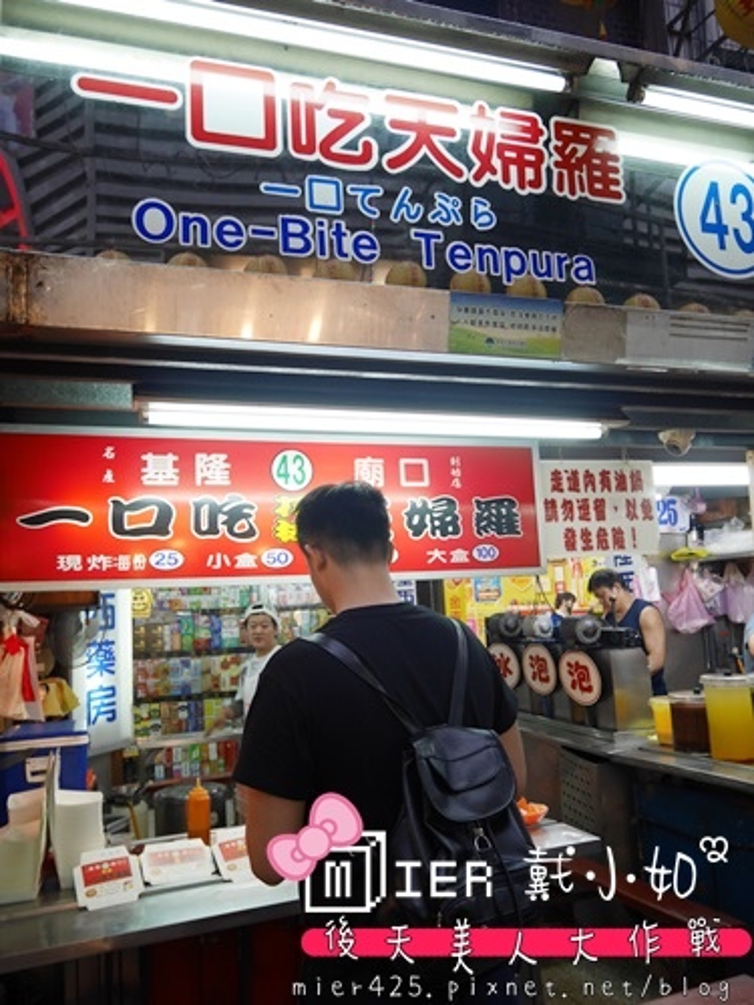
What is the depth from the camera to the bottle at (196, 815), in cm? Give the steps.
Edge pixels: (198, 779), (198, 838)
Actual span across the view ≈ 15.5 cm
Span in pixels = 838 − 779 = 59 px
Focal length ≈ 810 px
Distance = focal length × actual span / span in pixels = 810 × 15.5 / 59 = 212.8 cm
